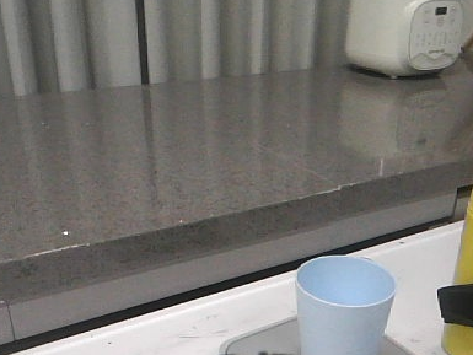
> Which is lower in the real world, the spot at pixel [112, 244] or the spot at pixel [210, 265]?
the spot at pixel [210, 265]
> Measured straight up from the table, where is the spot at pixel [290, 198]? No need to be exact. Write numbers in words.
four inches
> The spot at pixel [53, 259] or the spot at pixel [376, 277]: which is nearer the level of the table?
the spot at pixel [53, 259]
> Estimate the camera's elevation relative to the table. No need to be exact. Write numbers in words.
fourteen inches
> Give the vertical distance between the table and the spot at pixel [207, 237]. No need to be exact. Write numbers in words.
three inches
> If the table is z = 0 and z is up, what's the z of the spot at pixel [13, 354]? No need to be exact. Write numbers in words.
zero inches
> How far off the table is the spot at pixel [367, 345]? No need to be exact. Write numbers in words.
three inches
